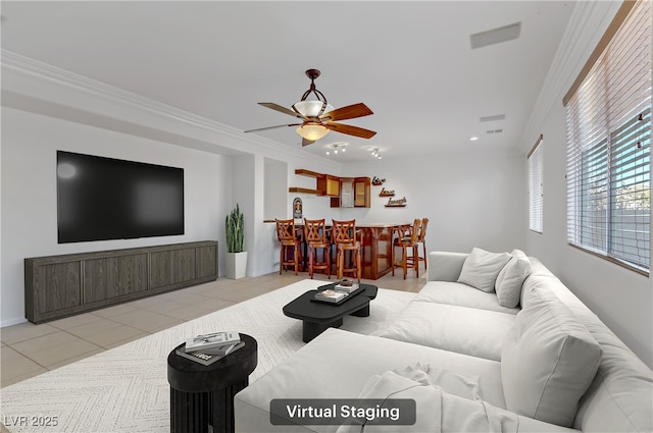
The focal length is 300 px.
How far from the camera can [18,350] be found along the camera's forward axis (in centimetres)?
262

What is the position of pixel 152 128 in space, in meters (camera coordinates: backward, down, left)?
(-3.90, -1.14, 2.27)

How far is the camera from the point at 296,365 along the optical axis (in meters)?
1.38

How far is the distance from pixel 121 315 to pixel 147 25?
10.1 feet

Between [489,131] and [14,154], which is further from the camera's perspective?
[489,131]

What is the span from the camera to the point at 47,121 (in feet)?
11.5

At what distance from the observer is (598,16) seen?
1796 mm

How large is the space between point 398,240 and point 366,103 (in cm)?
302

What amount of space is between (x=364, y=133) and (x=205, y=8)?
5.97 ft

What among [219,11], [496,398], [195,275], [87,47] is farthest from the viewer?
[195,275]

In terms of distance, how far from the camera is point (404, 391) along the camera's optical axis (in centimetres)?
89

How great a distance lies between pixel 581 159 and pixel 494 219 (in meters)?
4.71

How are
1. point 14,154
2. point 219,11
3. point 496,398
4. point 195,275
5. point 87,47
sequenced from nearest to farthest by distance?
point 496,398 → point 219,11 → point 87,47 → point 14,154 → point 195,275

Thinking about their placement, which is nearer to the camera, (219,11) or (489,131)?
(219,11)

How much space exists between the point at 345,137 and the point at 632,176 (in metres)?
4.32

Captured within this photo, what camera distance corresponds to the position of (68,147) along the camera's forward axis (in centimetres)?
369

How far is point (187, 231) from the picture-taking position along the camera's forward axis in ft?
16.9

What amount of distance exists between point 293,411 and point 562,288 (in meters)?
1.77

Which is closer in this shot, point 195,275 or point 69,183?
point 69,183

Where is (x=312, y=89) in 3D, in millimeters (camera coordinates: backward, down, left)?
(-3006, -1282, 139)

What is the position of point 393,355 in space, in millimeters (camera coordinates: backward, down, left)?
(-1497, 695, -335)

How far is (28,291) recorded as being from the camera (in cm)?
329

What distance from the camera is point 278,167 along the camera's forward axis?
6785mm
